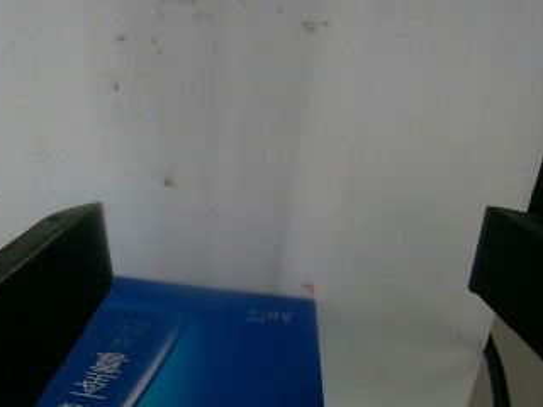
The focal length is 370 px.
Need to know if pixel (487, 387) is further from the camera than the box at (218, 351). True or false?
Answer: True
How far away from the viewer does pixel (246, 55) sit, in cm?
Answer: Its depth is about 24.2 cm.
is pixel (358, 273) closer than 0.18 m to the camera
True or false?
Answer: False
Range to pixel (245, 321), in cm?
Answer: 26.1 cm from the camera.
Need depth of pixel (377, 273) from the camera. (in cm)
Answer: About 28.7 cm.
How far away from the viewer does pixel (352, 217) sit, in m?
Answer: 0.273 m, roughly.
